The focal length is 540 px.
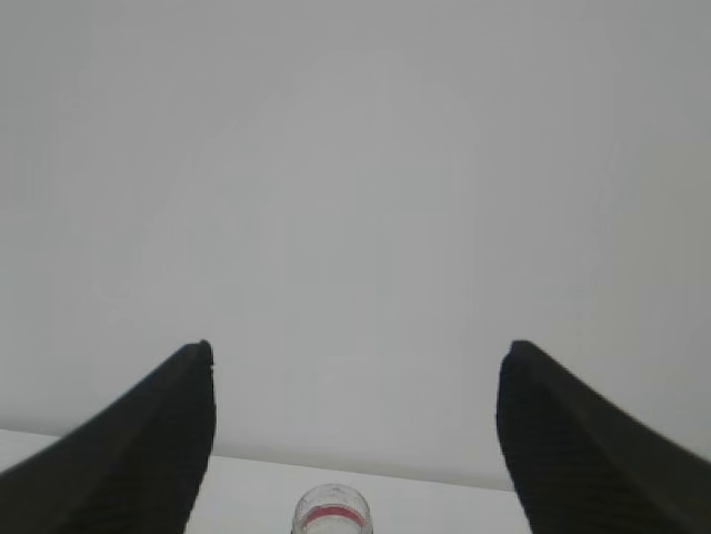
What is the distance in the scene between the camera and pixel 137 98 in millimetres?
418

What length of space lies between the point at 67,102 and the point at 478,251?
341 mm

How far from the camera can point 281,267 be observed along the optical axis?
0.454 metres

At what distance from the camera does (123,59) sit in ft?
1.345

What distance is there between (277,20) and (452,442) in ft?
1.255

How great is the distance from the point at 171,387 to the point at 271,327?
0.389 m

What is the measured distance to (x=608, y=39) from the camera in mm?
364

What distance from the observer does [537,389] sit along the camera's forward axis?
0.317ft

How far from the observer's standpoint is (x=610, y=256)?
1.368 feet

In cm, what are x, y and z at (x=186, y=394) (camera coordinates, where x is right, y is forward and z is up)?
(-3.1, 9.8, -2.6)

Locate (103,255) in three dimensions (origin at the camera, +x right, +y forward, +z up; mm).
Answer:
(-218, 471, -7)

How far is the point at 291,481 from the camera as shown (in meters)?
0.491

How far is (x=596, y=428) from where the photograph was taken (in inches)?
3.16

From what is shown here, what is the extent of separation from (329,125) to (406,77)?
0.215 ft

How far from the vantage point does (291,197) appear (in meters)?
0.431

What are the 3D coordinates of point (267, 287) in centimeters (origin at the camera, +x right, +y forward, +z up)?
(-7.7, 46.3, -3.5)

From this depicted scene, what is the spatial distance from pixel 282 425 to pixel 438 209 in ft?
0.839

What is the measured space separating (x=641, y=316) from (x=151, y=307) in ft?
1.341
